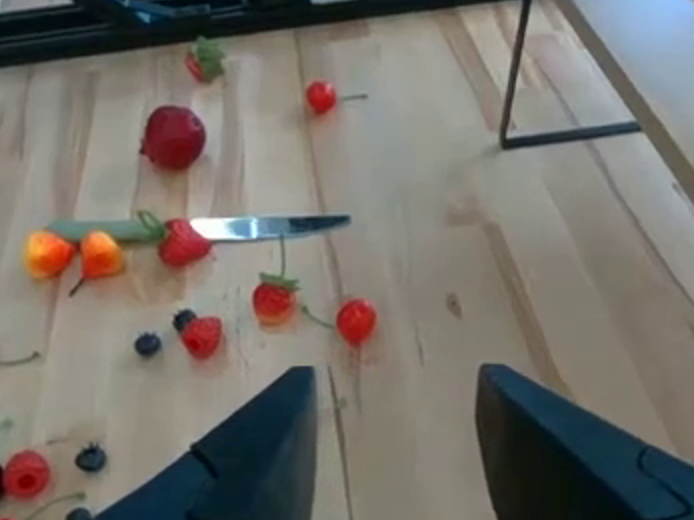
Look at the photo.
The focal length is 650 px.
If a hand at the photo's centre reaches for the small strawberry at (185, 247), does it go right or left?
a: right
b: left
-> b: left
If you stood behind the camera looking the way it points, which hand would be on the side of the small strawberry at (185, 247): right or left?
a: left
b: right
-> a: left
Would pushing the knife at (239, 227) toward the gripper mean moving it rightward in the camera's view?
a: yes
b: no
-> a: yes
